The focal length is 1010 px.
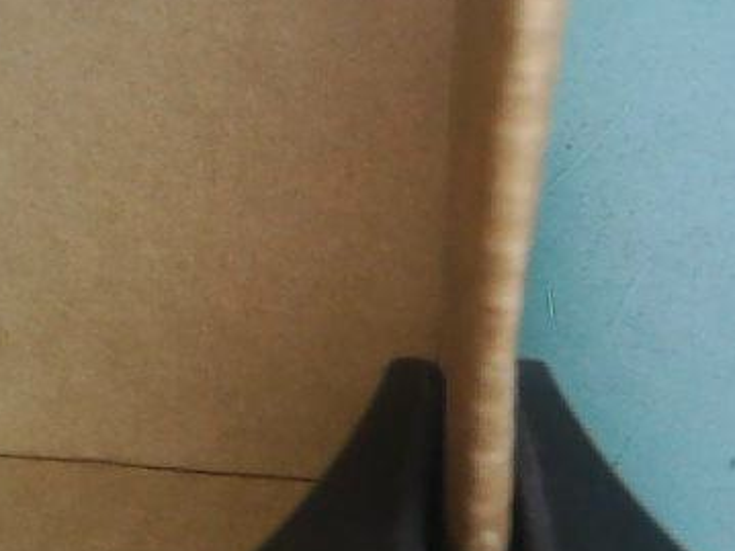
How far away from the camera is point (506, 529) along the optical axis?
9.8 centimetres

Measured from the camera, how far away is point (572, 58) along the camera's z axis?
13.92 inches

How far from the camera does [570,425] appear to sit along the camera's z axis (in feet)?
0.34

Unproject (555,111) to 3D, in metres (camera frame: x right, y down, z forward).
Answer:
(0.067, -0.058, 0.352)

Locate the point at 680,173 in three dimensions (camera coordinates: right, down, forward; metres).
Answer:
(0.109, -0.035, 0.342)

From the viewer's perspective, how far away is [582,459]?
95 millimetres

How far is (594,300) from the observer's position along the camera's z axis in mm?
341

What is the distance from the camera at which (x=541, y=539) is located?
0.08 metres

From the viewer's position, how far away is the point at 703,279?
1.103ft

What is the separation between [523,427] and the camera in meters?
0.10

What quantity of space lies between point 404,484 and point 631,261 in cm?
26.5

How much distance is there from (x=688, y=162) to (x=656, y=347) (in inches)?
2.56

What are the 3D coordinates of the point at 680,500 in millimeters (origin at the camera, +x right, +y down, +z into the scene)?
(101, 72, 328)

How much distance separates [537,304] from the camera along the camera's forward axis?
0.34 metres
